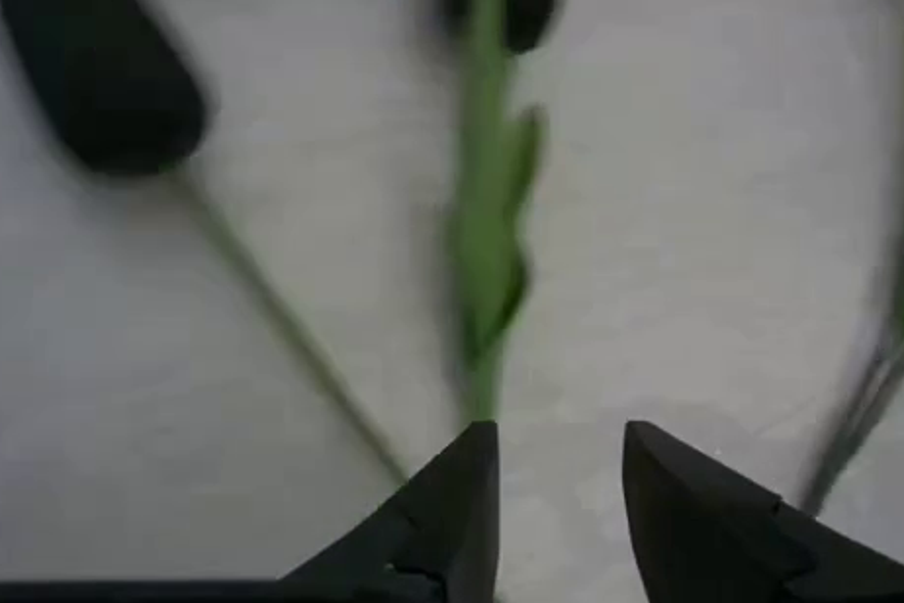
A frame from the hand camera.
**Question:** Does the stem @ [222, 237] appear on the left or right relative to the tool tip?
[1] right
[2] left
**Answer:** 2

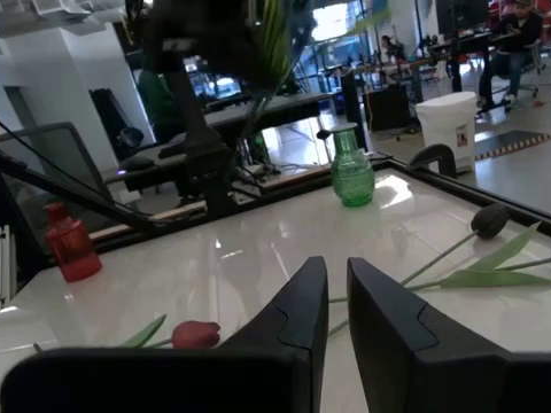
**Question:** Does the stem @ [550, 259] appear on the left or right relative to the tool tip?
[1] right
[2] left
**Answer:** 1

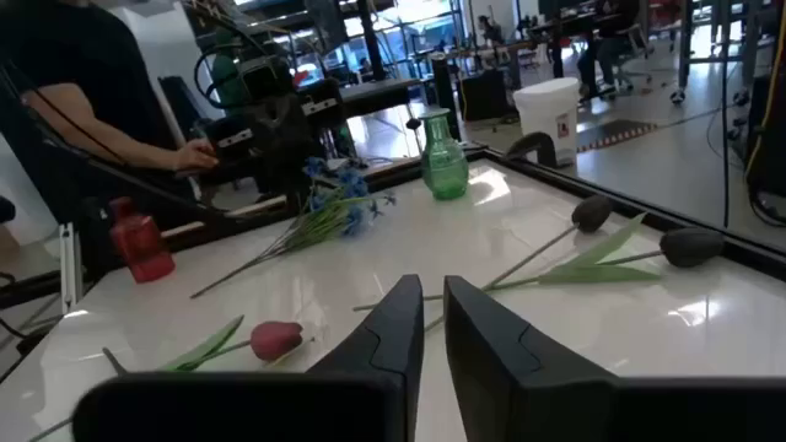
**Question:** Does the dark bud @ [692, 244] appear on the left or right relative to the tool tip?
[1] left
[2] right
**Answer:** 2

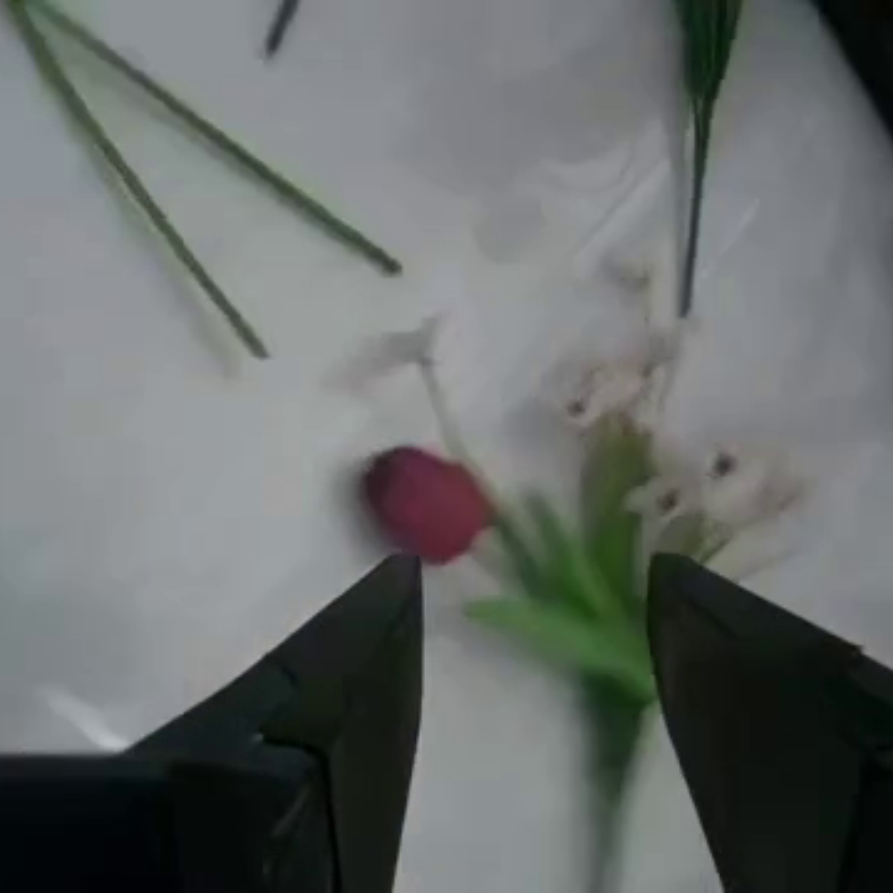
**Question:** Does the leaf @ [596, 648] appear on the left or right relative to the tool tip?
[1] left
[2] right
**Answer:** 2

